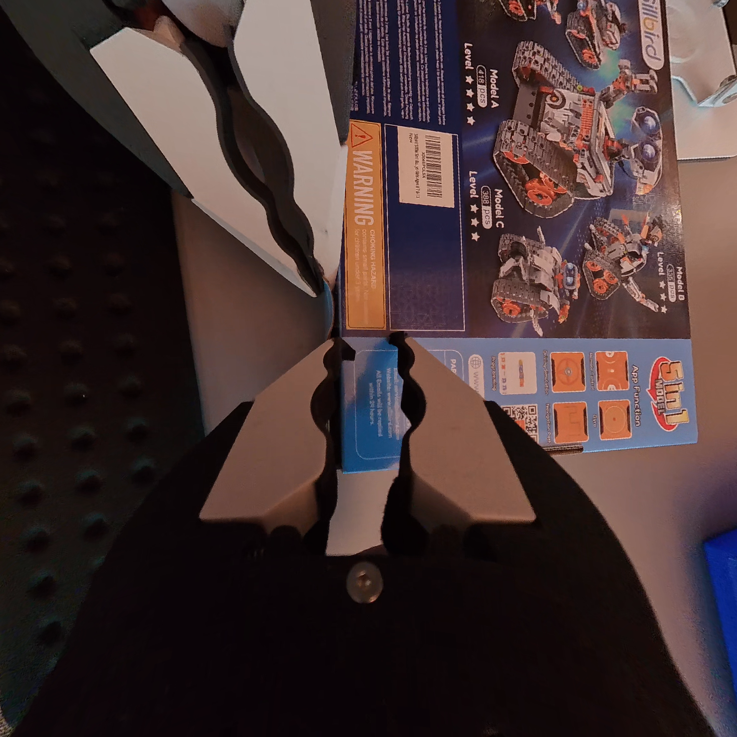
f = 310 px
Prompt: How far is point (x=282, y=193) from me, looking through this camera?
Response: 7.6 inches

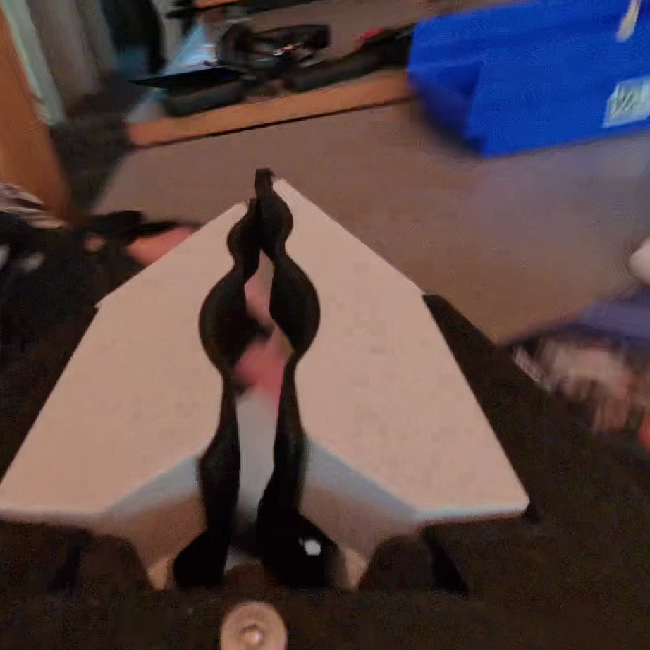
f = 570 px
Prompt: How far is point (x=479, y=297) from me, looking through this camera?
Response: 14.2 inches

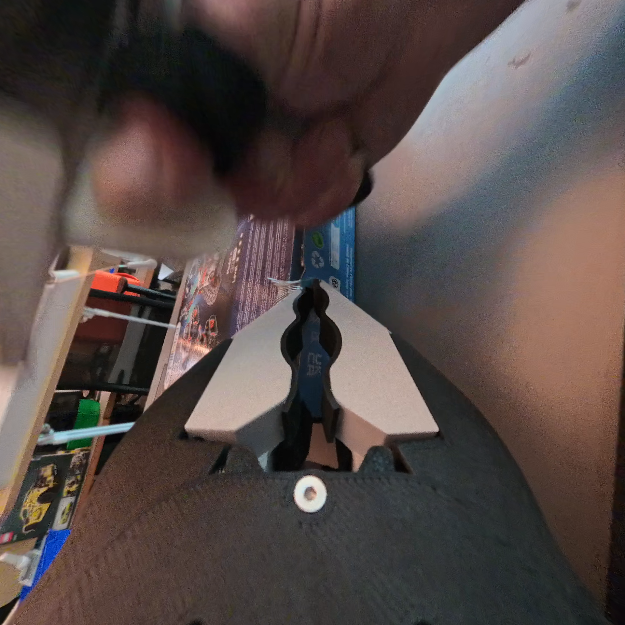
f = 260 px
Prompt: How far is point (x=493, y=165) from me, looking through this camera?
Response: 5.4 inches

